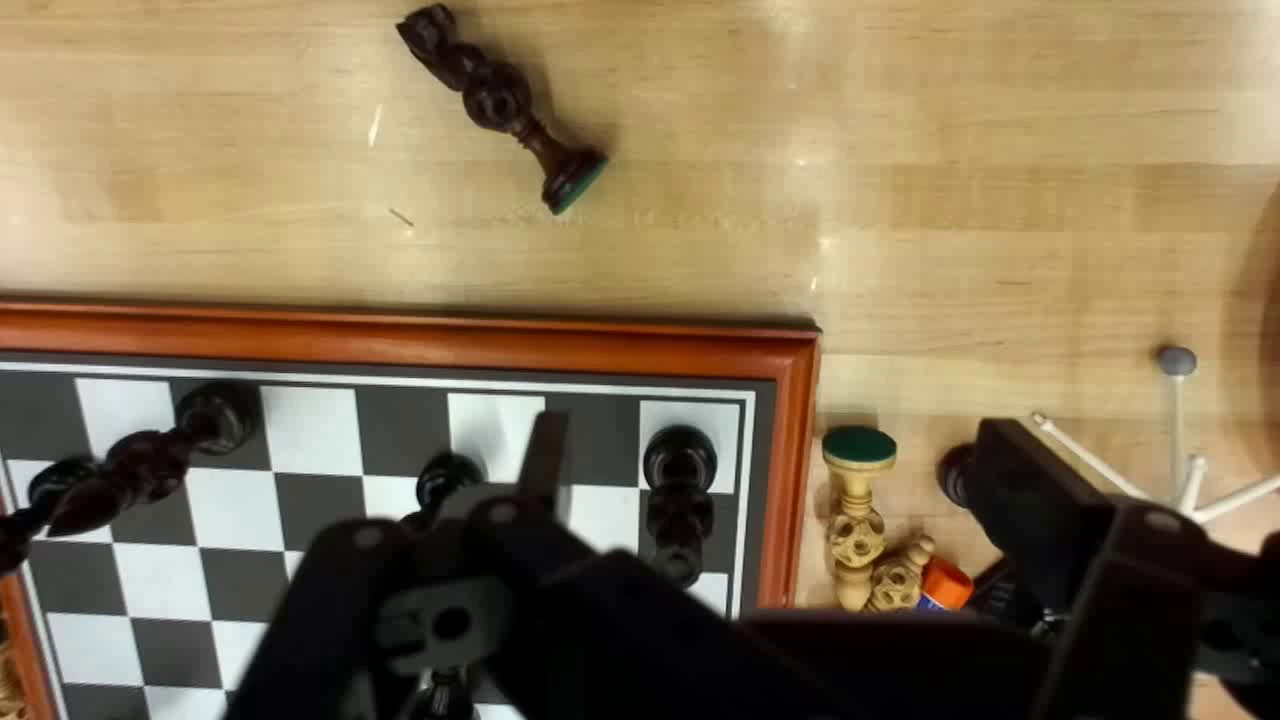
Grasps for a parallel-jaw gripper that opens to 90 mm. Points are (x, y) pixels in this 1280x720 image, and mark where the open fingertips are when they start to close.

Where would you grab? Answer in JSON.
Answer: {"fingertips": [[596, 484], [766, 522]]}

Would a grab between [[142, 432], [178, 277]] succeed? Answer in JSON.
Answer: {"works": false, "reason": "misses"}

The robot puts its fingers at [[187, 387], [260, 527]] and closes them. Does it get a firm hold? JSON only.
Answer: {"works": false, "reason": "misses"}

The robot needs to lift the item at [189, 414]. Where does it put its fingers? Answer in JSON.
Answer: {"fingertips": [[96, 423], [180, 523]]}

